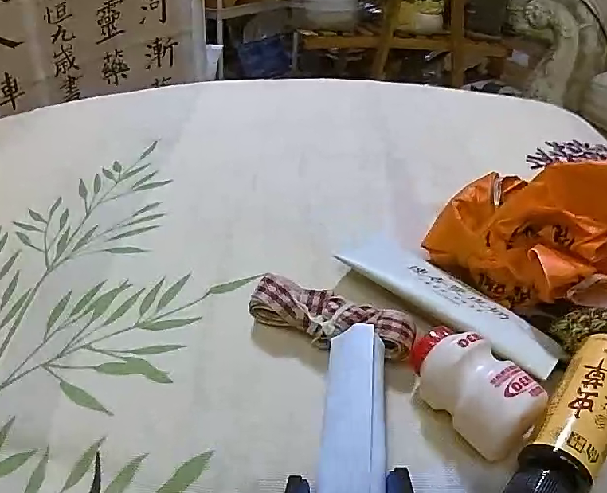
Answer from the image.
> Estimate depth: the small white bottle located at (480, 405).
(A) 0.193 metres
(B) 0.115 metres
B
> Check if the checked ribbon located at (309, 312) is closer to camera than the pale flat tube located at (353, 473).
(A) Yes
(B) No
B
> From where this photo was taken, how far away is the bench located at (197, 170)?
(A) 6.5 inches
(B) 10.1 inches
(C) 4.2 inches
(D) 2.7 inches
B
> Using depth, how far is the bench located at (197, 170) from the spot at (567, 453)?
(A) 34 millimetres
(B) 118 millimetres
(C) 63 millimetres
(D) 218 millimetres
D
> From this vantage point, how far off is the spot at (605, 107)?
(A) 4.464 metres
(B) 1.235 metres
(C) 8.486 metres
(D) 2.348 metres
B
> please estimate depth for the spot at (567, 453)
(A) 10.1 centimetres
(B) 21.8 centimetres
A
